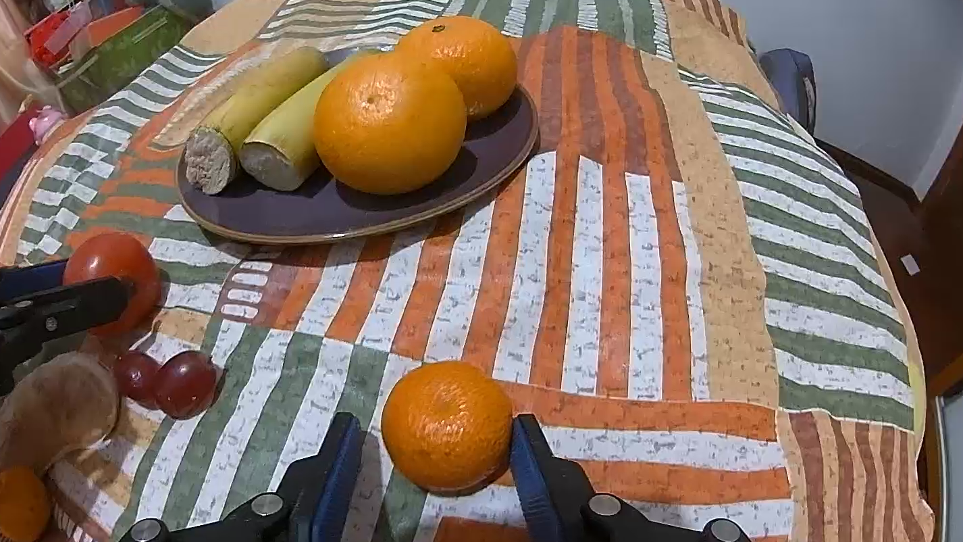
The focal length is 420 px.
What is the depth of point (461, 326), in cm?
14.4
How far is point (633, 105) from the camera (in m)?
0.197
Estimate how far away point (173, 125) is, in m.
0.244
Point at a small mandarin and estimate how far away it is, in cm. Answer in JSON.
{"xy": [447, 417], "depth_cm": 10.5}
